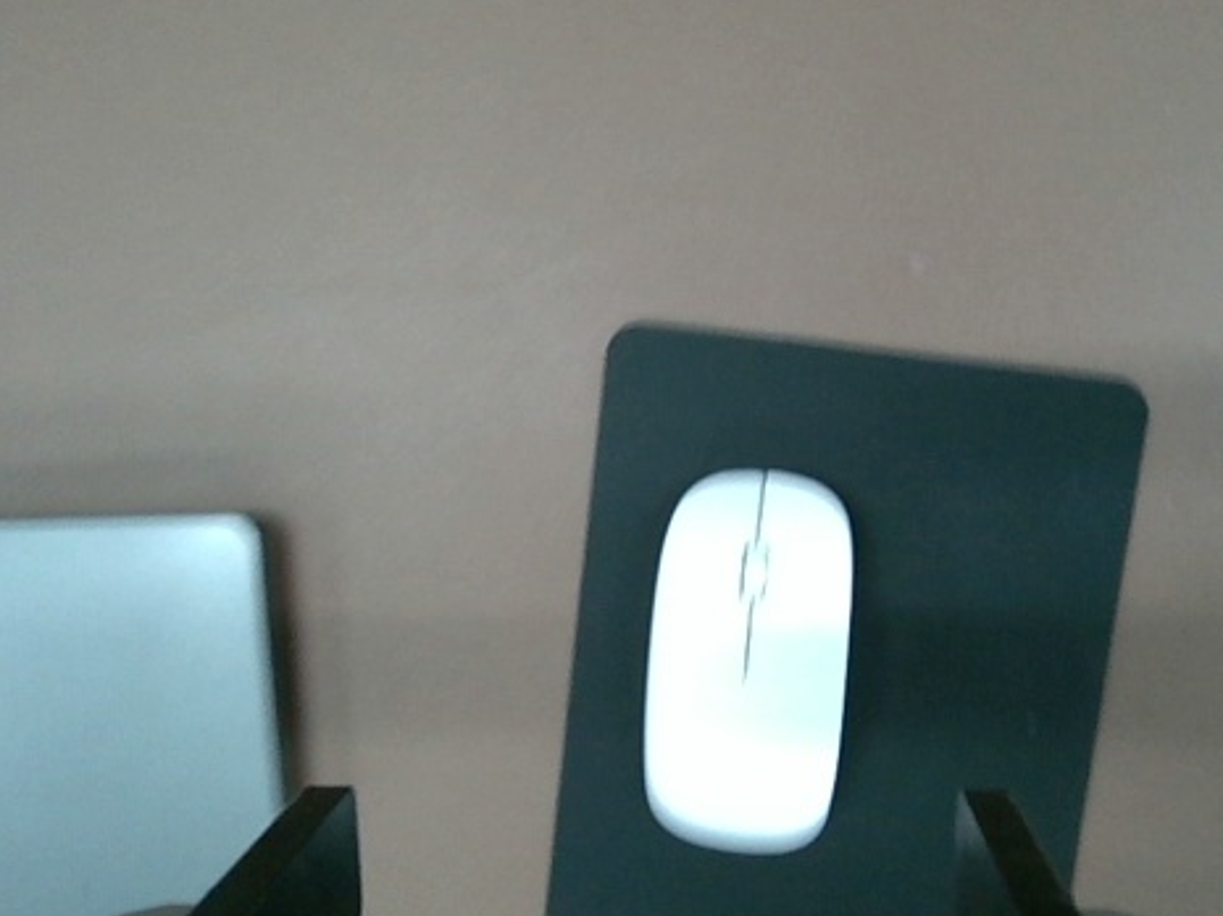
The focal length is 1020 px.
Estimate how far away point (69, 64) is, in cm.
32.7
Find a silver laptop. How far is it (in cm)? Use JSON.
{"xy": [77, 743], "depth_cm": 33.6}
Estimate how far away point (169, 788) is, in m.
0.333
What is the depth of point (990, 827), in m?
0.136
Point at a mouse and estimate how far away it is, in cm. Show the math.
Pixel: (745, 685)
Opposite edges: (733, 850), (762, 470)
Size in pixels = sqrt((762 - 733)^2 + (850 - 470)^2) = 381 px
Physical size ≈ 11.6 cm
Distance = focal length * physical size / size in pixels = 1020 * 11.6 / 381 = 31.1 cm
